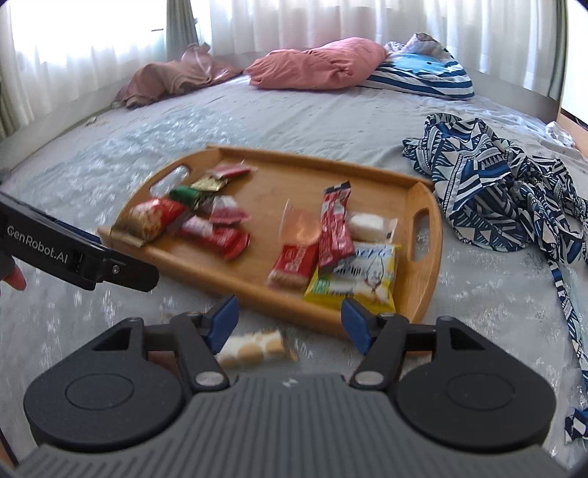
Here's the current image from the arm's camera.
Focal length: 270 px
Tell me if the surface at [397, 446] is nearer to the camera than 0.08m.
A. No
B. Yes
B. Yes
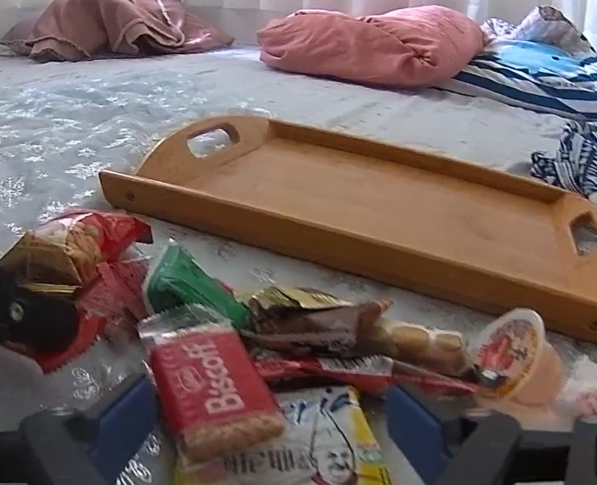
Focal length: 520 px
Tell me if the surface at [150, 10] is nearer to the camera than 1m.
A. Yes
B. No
B. No
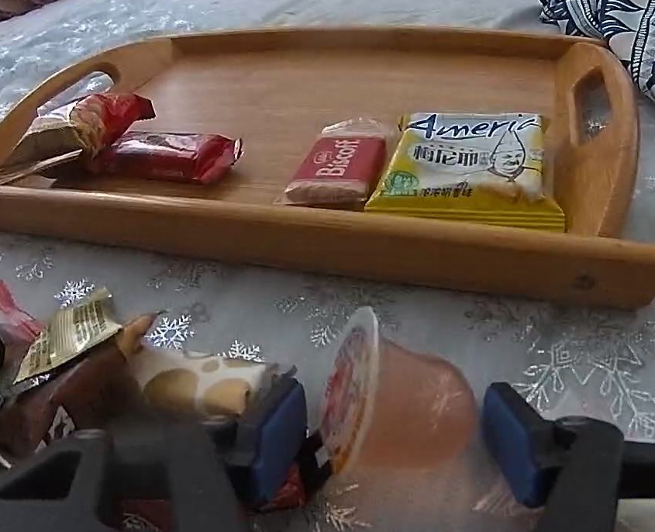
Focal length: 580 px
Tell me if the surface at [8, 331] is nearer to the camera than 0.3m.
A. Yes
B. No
A. Yes
